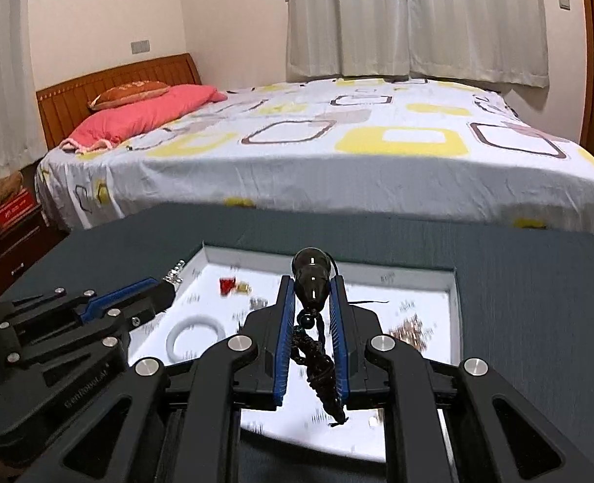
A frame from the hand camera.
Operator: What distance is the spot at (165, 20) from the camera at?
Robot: Roughly 165.5 centimeters.
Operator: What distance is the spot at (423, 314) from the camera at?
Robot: Roughly 29.5 centimeters.
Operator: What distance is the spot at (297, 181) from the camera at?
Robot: Roughly 56.8 centimeters.
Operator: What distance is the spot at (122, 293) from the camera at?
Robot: Roughly 15.5 centimeters.
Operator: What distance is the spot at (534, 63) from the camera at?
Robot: Roughly 112.2 centimeters.
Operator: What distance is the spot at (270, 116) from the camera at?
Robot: Roughly 95.7 centimeters.
